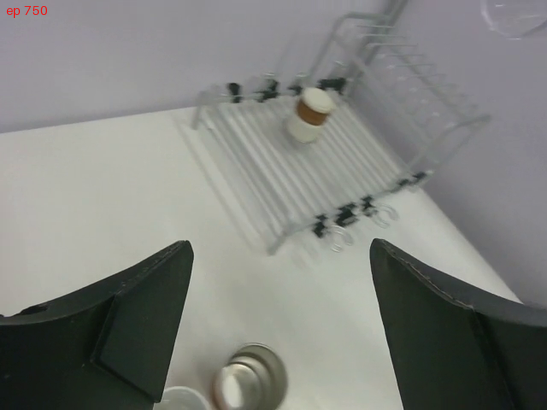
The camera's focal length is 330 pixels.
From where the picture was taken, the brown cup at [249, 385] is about 42.6 cm away.
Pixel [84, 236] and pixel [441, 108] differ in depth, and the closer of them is pixel [84, 236].
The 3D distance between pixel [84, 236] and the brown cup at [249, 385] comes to 30.3 cm.
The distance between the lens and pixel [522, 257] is 71.7 cm.
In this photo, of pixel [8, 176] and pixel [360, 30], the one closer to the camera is pixel [8, 176].
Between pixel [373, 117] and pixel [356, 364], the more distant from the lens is pixel [373, 117].
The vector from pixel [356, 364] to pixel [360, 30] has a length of 71.1 cm.
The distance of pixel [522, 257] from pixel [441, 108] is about 37.2 cm.
